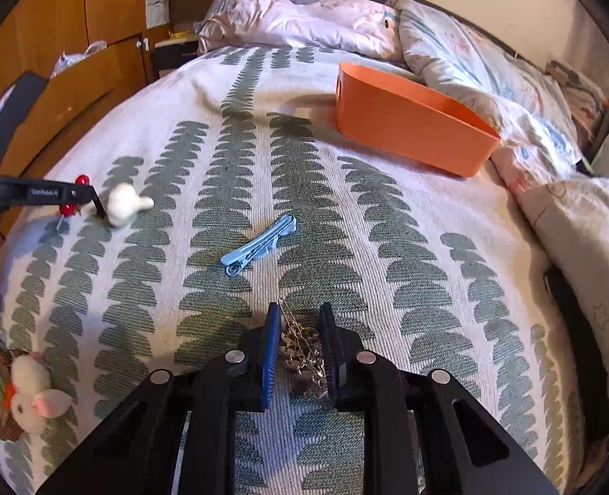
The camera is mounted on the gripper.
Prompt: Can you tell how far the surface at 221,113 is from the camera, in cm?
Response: 28.1 cm

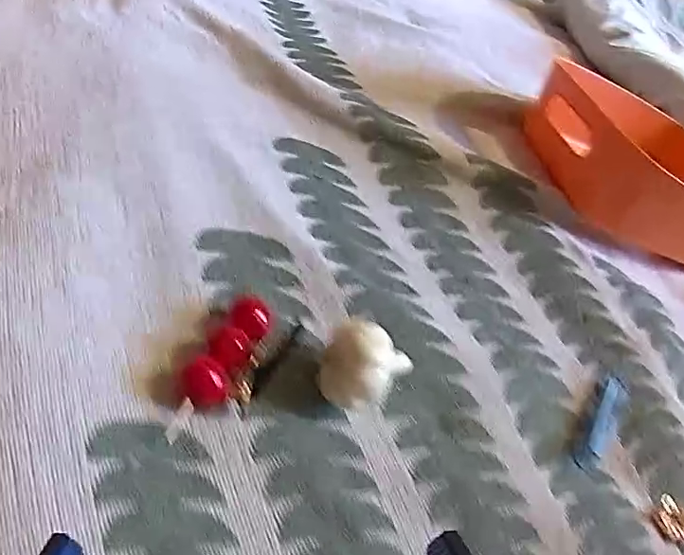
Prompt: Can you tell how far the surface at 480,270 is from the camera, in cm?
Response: 33.4 cm

